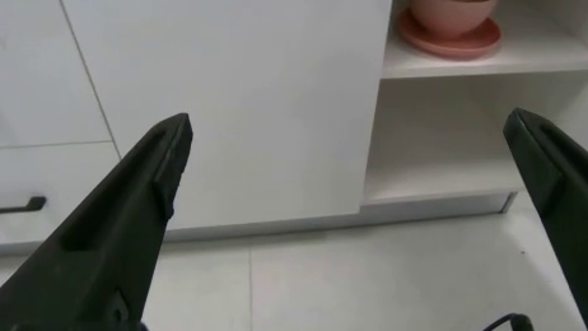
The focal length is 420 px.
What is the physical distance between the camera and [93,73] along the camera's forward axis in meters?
0.546

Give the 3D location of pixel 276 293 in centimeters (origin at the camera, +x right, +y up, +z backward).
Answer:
(-2.9, -23.5, -77.9)

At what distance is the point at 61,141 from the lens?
615mm

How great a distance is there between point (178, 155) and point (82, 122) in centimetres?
54.5

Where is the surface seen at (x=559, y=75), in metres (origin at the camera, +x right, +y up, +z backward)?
(0.477, 0.161, -0.712)

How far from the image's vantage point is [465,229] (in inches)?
34.18

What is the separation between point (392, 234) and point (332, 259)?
5.47 inches

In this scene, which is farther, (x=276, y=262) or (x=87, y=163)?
(x=276, y=262)

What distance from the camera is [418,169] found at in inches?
33.02

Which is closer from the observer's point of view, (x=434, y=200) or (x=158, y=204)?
(x=158, y=204)

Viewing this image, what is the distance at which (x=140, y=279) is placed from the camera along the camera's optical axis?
9.5 cm

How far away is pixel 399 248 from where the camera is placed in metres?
0.840

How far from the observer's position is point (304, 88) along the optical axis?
0.574 m

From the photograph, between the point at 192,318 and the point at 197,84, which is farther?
the point at 192,318

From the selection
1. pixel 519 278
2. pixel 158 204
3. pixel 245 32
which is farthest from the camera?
pixel 519 278

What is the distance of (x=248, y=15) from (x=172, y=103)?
16.6 centimetres

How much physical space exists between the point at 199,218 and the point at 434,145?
0.504 m

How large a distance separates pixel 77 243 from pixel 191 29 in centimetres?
47.1

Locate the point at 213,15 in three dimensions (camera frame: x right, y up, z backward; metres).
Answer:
(-0.095, 0.178, -0.501)

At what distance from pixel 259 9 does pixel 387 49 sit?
0.757 feet

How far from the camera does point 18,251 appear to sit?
0.833 meters

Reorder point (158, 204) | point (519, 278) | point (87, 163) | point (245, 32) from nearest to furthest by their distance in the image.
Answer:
point (158, 204)
point (245, 32)
point (87, 163)
point (519, 278)

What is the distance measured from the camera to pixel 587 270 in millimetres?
88
